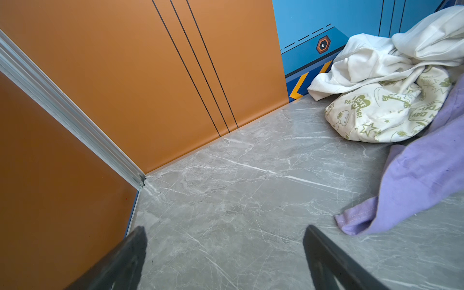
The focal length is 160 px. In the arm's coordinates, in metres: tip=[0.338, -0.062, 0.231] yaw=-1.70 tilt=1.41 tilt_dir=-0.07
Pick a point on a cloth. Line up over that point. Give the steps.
Cloth: pixel (385, 111)
Where the gripper would land: below the picture
Error right in the picture ≈ 0.256 m
Error up in the picture ≈ 0.216 m
Picture right, in the arm's axes = (cos(yaw), sin(yaw)) = (cos(-1.70), sin(-1.70)) = (-0.129, -0.992)
Picture up, in the arm's axes = (-sin(yaw), cos(yaw)) = (0.992, -0.129)
Move = error right * picture right + error up * picture up = 0.256 * (-0.129, -0.992) + 0.216 * (0.992, -0.129) = (0.181, -0.282) m
New position = tip + move = (0.338, -0.062) + (0.181, -0.282) = (0.519, -0.344) m
Length of the move = sqrt(0.181^2 + (-0.282)^2) = 0.335 m
Lined up already (within 0.02 m)? 0.335 >= 0.02, so no
